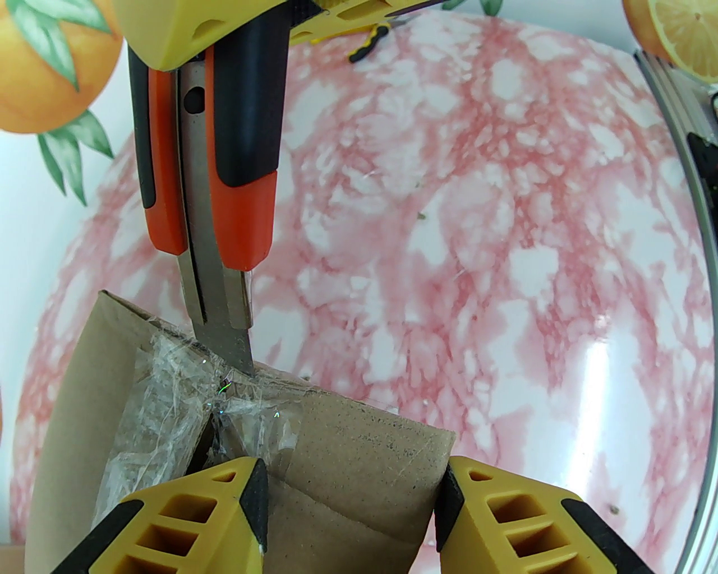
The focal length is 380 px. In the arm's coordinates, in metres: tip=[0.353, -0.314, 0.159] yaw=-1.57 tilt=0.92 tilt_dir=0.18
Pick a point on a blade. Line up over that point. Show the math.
Blade: pixel (217, 291)
Where the gripper would land: (330, 463)
Gap right in the picture ≈ -0.019 m
Gap up in the picture ≈ 0.038 m
Picture right, in the arm's axes = (cos(yaw), sin(yaw)) = (cos(-1.57), sin(-1.57)) = (0.001, -1.000)
Picture up, in the arm's axes = (-sin(yaw), cos(yaw)) = (1.000, 0.001)
Move = gap right × picture right + gap up × picture up = -0.019 × (0.001, -1.000) + 0.038 × (1.000, 0.001) = (0.038, 0.019) m
Goal = tip + move = (0.353, -0.314) + (0.038, 0.019) = (0.391, -0.295) m
Length of the move = √(0.038² + 0.019²) = 0.042 m
Lined up to begin with (within 0.02 m)? 0.042 ≥ 0.02, so no
